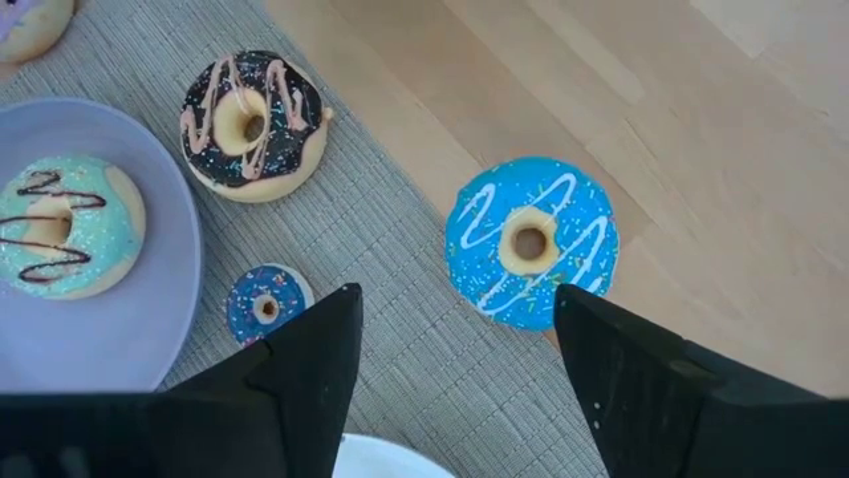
Operator: Sideways adjustment for the small blue donut located at <265, 306>?
[a] right: 9.7 cm
[b] left: 9.7 cm
Robot: b
Operator: left or right of the gripper, the green donut located at <56, 222>?
[a] right
[b] left
Robot: b
Operator: How far are the gripper fingertips from the chocolate donut located at <252, 125>?
[a] 38.9 cm
[b] 14.0 cm
[c] 19.7 cm
[d] 27.7 cm
Robot: c
Operator: Along the gripper's forward direction, how far do the fingertips have left to the green donut located at <56, 222>?
[a] 9.1 cm
[b] 4.3 cm
[c] 13.2 cm
[d] 6.2 cm
Robot: c
Operator: In the approach direction, what's the distance between the fingertips and the lilac plate located at <139, 331>?
[a] 21.7 cm
[b] 11.9 cm
[c] 71.9 cm
[d] 39.5 cm
Robot: b
Operator: What lateral and vertical jog brings the TCP onto the line toward the lilac plate located at <139, 331>?
[a] left: 17.8 cm, down: 8.3 cm
[b] left: 17.8 cm, up: 8.3 cm
[c] right: 17.8 cm, down: 8.3 cm
[d] right: 17.8 cm, up: 8.3 cm
Robot: a
